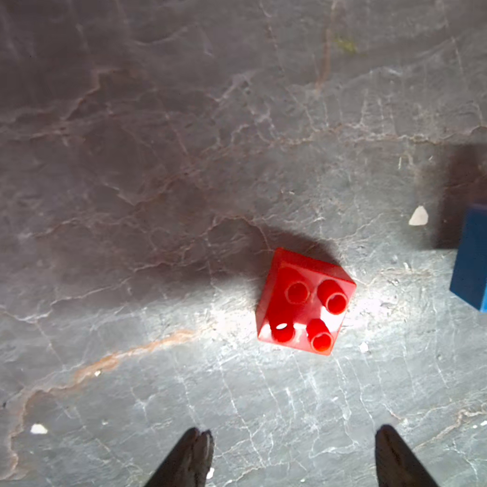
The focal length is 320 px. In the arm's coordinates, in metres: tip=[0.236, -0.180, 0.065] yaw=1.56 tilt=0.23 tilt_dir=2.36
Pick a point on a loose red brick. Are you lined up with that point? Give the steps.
Loose red brick: at (303, 303)
Where the gripper would land: (270, 343)
Gap right in the picture ≈ 0.011 m
Gap up in the picture ≈ 0.027 m
Picture right, in the arm's axes = (cos(yaw), sin(yaw)) = (cos(1.56), sin(1.56)) = (0.011, 1.000)
Picture up, in the arm's axes = (-sin(yaw), cos(yaw)) = (-1.000, 0.011)
Move = gap right · picture right + gap up · picture up = 0.011 · (0.011, 1.000) + 0.027 · (-1.000, 0.011) = (-0.027, 0.011) m
New position = tip + move = (0.236, -0.180) + (-0.027, 0.011) = (0.209, -0.169) m
Length of the move = √((-0.027)² + 0.011²) = 0.029 m
Lined up (within 0.02 m)? 0.029 ≥ 0.02, so no
